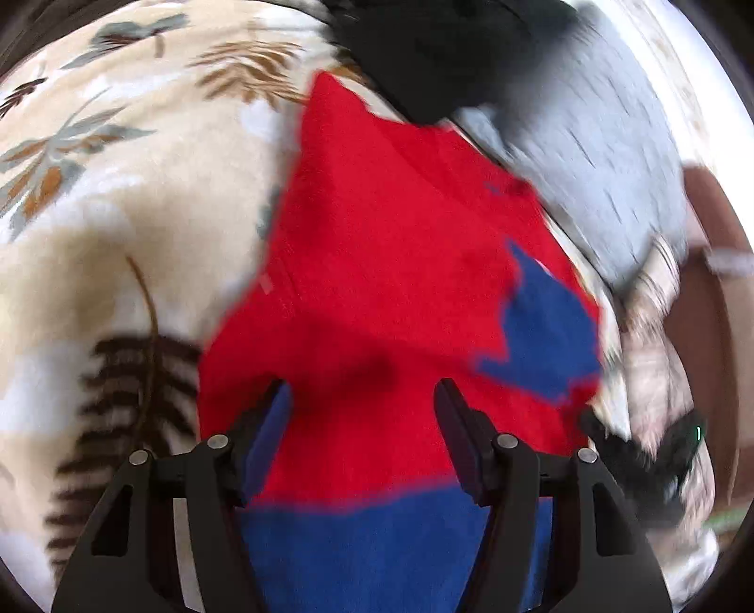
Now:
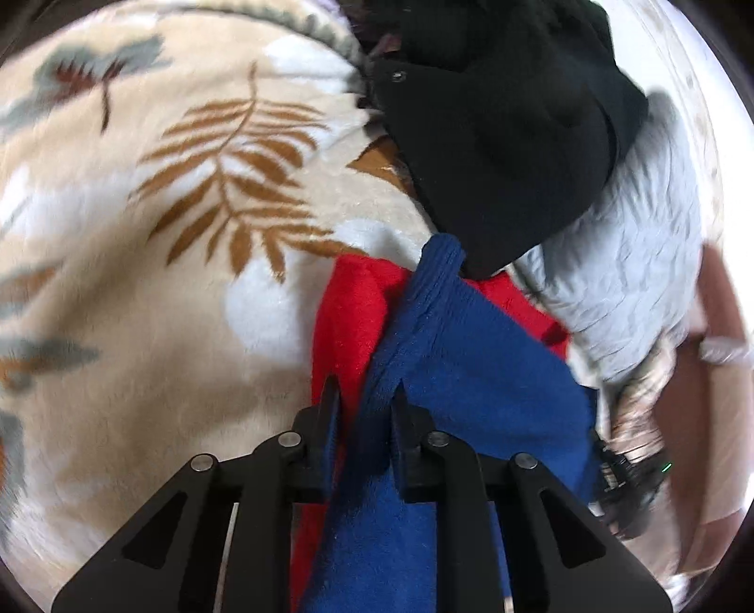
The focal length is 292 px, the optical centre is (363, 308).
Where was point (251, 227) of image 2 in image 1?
[257, 89]
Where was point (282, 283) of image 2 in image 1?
[276, 111]
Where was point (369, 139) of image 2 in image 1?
[338, 61]
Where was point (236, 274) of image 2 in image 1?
[247, 103]
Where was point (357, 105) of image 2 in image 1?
[328, 43]
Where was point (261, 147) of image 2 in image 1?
[262, 54]
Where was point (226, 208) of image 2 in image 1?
[240, 81]
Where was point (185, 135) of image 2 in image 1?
[211, 57]
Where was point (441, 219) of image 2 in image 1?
[395, 98]
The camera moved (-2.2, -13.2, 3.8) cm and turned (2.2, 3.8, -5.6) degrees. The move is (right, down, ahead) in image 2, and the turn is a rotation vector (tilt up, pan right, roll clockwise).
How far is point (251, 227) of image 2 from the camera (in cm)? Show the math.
In image 1: (257, 89)
Lens distortion: too large to triangulate
Depth ≈ 13.0 cm
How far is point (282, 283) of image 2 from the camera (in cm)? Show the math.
In image 1: (276, 111)
Lens distortion: too large to triangulate
Depth ≈ 13.3 cm
